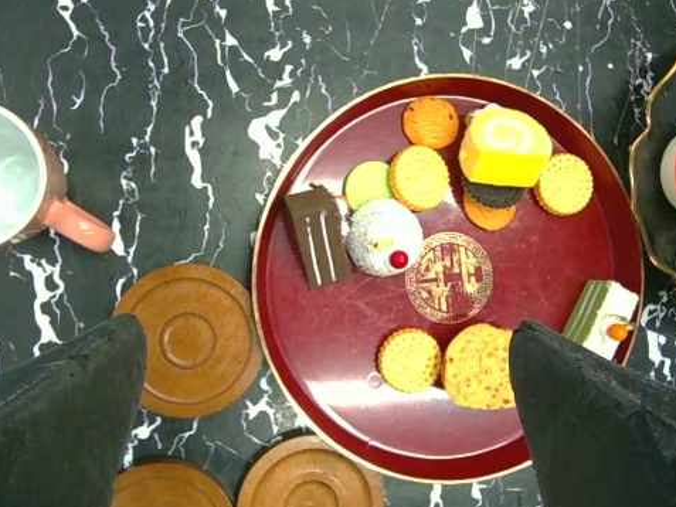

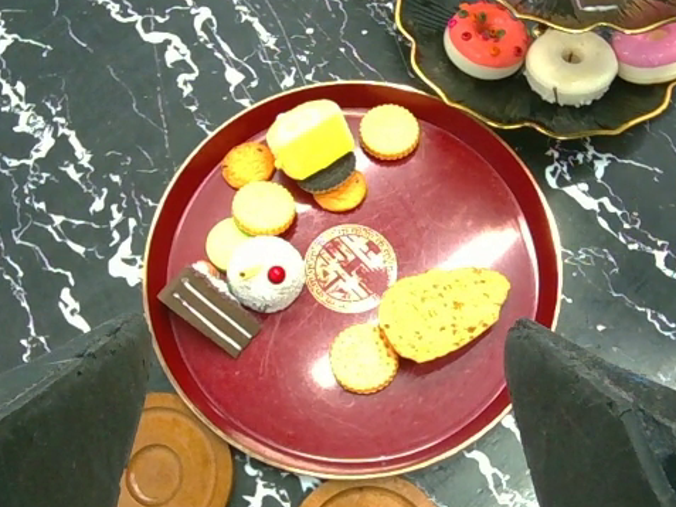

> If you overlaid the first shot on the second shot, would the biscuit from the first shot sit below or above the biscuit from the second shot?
below
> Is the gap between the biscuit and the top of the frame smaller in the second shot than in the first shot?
yes
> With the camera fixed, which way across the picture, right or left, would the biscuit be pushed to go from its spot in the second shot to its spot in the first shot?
right
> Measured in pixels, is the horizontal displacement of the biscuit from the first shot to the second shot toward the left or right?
left
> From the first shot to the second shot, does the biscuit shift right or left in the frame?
left
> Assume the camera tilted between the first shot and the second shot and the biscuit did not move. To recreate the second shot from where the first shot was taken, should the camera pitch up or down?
down
